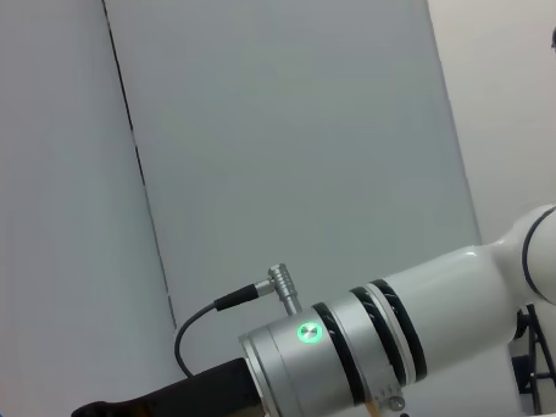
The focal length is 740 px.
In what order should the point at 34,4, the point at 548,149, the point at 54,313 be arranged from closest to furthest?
1. the point at 54,313
2. the point at 34,4
3. the point at 548,149

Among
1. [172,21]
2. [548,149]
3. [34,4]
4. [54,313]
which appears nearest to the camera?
[54,313]

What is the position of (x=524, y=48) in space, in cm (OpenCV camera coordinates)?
(82.8, -53.9, 261.0)

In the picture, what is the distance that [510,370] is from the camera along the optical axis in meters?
0.837

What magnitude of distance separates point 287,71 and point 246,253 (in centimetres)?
22.7

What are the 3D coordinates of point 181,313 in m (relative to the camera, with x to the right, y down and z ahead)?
(-0.126, 0.138, 0.959)

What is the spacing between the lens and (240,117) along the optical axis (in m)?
0.926

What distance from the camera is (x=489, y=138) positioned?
2652mm

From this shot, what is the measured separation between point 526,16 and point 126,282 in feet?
7.010

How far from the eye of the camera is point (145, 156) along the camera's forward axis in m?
0.974

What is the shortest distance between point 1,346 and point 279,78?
45.9cm

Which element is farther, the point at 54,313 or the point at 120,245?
the point at 120,245

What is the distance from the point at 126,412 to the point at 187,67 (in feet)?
2.044

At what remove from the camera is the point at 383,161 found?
34.20 inches

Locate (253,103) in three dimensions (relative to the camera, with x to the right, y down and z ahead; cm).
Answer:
(-3.1, -13.0, 92.0)

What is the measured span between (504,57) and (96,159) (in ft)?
6.765

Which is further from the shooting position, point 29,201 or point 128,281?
point 128,281

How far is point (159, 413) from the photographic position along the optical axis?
403 millimetres

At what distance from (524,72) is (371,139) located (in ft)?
6.300

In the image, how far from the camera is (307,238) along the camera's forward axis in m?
0.900

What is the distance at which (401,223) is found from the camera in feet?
2.831

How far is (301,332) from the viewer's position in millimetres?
416

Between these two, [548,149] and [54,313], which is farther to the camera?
[548,149]
